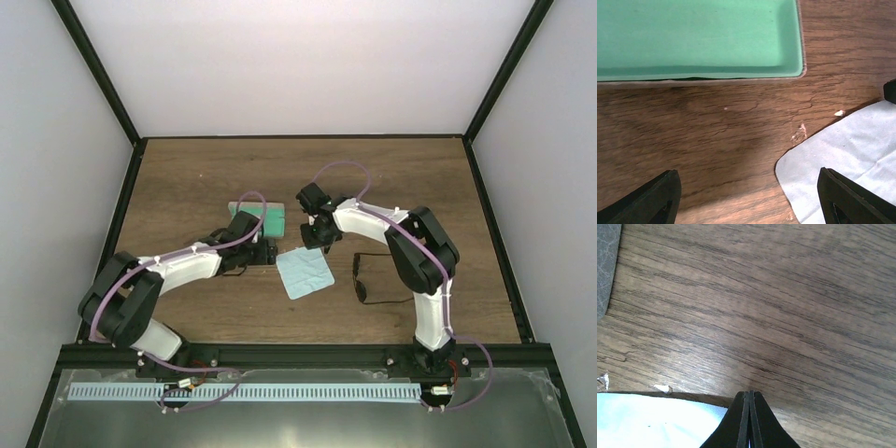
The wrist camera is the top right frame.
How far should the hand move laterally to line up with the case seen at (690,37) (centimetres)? 3.8 cm to the left
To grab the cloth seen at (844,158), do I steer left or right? Right
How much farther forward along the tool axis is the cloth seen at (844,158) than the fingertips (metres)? 0.047 m
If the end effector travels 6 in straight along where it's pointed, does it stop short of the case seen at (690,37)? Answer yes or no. No
